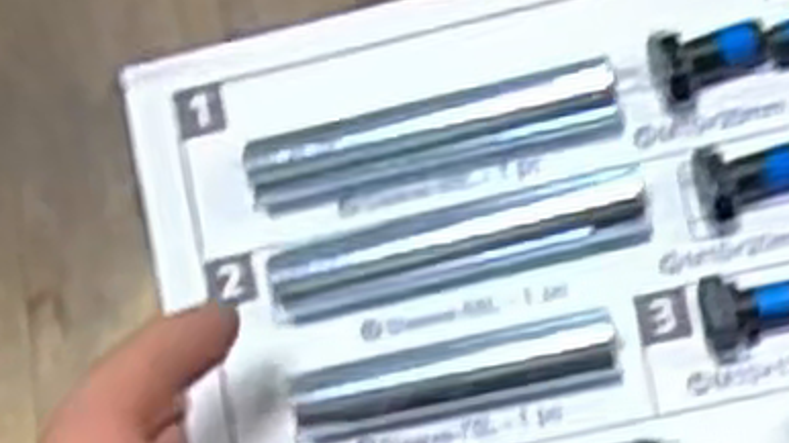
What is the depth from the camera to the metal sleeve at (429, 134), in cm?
34.5
